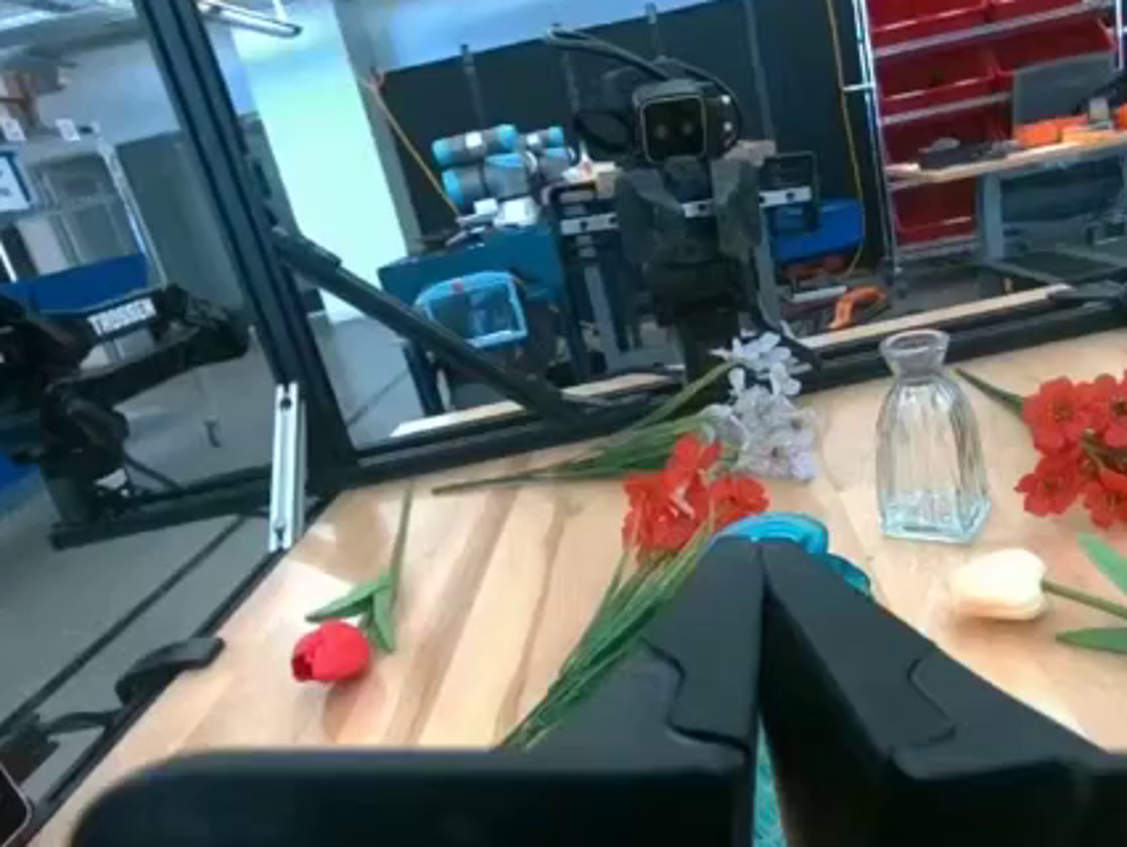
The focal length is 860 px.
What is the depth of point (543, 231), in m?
2.714
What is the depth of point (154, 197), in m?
4.600
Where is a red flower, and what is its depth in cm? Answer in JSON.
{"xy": [332, 655], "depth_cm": 45.8}
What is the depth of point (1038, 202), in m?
3.812
